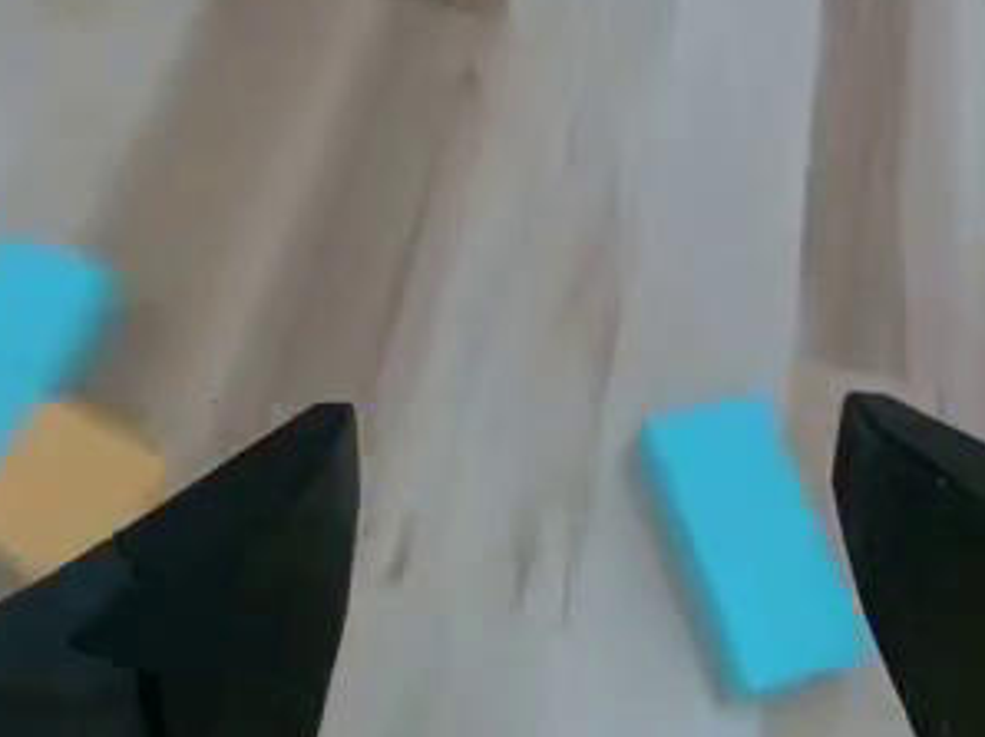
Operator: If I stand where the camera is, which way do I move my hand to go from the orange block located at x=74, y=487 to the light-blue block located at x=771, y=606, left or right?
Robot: Right
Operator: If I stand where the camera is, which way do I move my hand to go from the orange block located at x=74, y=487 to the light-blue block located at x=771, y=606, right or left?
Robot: Right
